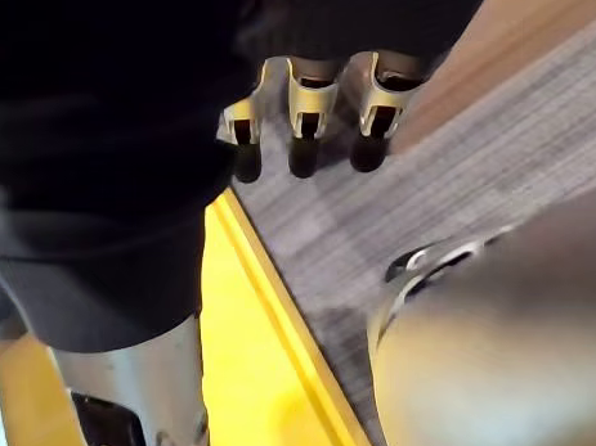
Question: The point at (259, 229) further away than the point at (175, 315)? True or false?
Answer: True

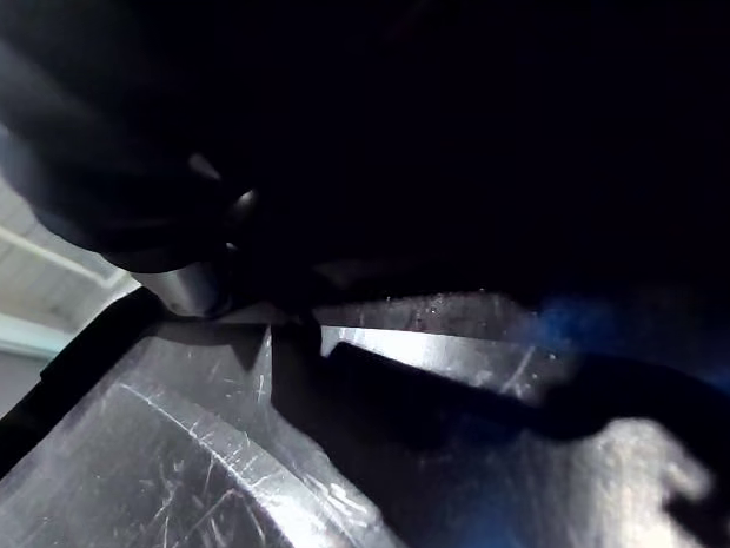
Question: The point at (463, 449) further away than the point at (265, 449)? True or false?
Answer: False

